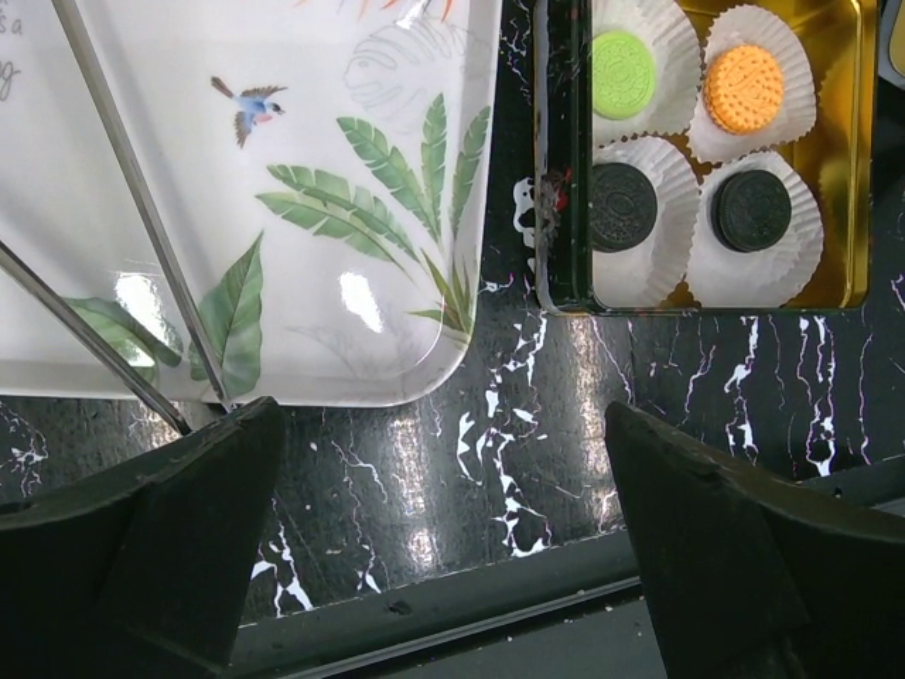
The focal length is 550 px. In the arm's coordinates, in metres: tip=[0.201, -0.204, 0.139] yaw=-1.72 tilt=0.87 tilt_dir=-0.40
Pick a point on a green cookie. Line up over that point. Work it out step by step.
Green cookie: at (624, 75)
Spot straight below the gripper: (377, 376)
Gap right in the image ≈ 0.125 m
Gap up in the image ≈ 0.157 m
Image right, in the arm's axes = (cos(yaw), sin(yaw)) = (cos(-1.72), sin(-1.72)) = (-0.149, -0.989)
Image up, in the arm's axes = (-sin(yaw), cos(yaw)) = (0.989, -0.149)
Move = gap right × image right + gap up × image up = 0.125 × (-0.149, -0.989) + 0.157 × (0.989, -0.149) = (0.137, -0.147) m
Goal = tip + move = (0.201, -0.204) + (0.137, -0.147) = (0.338, -0.351) m
Distance to move = √(0.137² + (-0.147)²) = 0.201 m
Lined up already (within 0.02 m)? 0.201 ≥ 0.02, so no
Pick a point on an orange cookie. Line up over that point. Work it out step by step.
Orange cookie: at (743, 88)
Spot straight below the gripper: (377, 376)
Gap right in the image ≈ 0.198 m
Gap up in the image ≈ 0.159 m
Image right, in the arm's axes = (cos(yaw), sin(yaw)) = (cos(-1.72), sin(-1.72)) = (-0.149, -0.989)
Image up, in the arm's axes = (-sin(yaw), cos(yaw)) = (0.989, -0.149)
Move = gap right × image right + gap up × image up = 0.198 × (-0.149, -0.989) + 0.159 × (0.989, -0.149) = (0.128, -0.220) m
Goal = tip + move = (0.201, -0.204) + (0.128, -0.220) = (0.329, -0.424) m
Distance to move = √(0.128² + (-0.220)²) = 0.255 m
Lined up already (within 0.02 m)? 0.255 ≥ 0.02, so no
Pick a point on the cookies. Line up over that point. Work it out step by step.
Cookies: at (754, 210)
Spot straight below the gripper: (377, 376)
Gap right in the image ≈ 0.207 m
Gap up in the image ≈ 0.093 m
Image right, in the arm's axes = (cos(yaw), sin(yaw)) = (cos(-1.72), sin(-1.72)) = (-0.149, -0.989)
Image up, in the arm's axes = (-sin(yaw), cos(yaw)) = (0.989, -0.149)
Move = gap right × image right + gap up × image up = 0.207 × (-0.149, -0.989) + 0.093 × (0.989, -0.149) = (0.061, -0.219) m
Goal = tip + move = (0.201, -0.204) + (0.061, -0.219) = (0.262, -0.423) m
Distance to move = √(0.061² + (-0.219)²) = 0.227 m
Lined up already (within 0.02 m)? 0.227 ≥ 0.02, so no
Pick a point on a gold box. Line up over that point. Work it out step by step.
Gold box: at (844, 171)
Spot straight below the gripper: (377, 376)
Gap right in the image ≈ 0.248 m
Gap up in the image ≈ 0.113 m
Image right, in the arm's axes = (cos(yaw), sin(yaw)) = (cos(-1.72), sin(-1.72)) = (-0.149, -0.989)
Image up, in the arm's axes = (-sin(yaw), cos(yaw)) = (0.989, -0.149)
Move = gap right × image right + gap up × image up = 0.248 × (-0.149, -0.989) + 0.113 × (0.989, -0.149) = (0.075, -0.262) m
Goal = tip + move = (0.201, -0.204) + (0.075, -0.262) = (0.276, -0.466) m
Distance to move = √(0.075² + (-0.262)²) = 0.273 m
Lined up already (within 0.02 m)? 0.273 ≥ 0.02, so no
